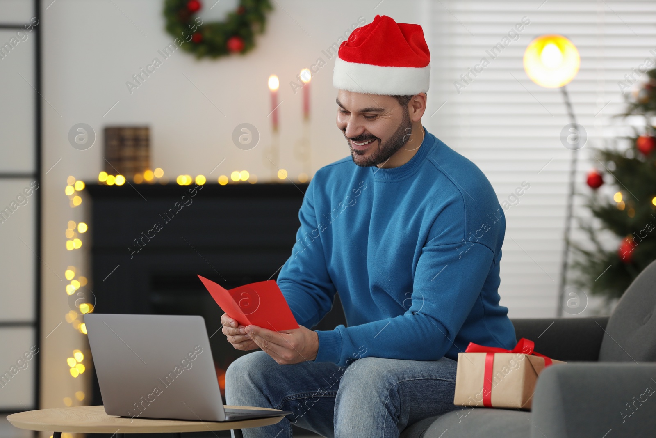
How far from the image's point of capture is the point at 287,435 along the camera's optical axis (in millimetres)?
2812

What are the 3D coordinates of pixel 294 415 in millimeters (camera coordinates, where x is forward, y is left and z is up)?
(2937, 72, -424)

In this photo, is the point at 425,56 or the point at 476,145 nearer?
the point at 425,56

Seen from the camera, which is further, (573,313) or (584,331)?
(573,313)

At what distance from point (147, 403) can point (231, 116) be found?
378cm

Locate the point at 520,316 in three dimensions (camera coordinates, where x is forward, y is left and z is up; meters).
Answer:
(6.30, -0.89, -0.45)

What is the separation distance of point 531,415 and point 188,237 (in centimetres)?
359

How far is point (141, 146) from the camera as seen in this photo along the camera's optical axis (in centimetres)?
566

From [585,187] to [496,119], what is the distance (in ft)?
1.74

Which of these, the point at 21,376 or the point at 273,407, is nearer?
the point at 273,407

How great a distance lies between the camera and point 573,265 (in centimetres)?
606

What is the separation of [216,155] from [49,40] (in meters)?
0.87

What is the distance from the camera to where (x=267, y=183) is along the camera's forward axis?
18.3 feet

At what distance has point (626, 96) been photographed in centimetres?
586

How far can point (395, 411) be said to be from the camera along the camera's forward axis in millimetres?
2479

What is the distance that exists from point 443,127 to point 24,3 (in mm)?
1958

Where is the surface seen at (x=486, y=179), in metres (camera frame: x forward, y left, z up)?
(2.97, -0.35, 0.09)

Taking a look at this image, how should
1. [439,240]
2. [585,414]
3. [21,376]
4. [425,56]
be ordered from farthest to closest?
1. [21,376]
2. [425,56]
3. [439,240]
4. [585,414]

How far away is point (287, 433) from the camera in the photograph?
2814 millimetres

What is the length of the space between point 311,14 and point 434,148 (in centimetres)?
307

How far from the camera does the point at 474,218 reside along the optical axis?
2.82 m

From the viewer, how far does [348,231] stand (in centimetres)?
321

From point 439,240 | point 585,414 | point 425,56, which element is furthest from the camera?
point 425,56
